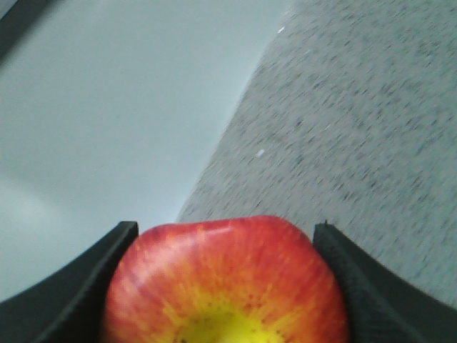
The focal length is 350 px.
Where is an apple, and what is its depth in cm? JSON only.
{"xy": [240, 280], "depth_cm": 8.4}
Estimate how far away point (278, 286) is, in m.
0.08
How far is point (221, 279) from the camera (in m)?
0.08
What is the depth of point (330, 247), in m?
0.10
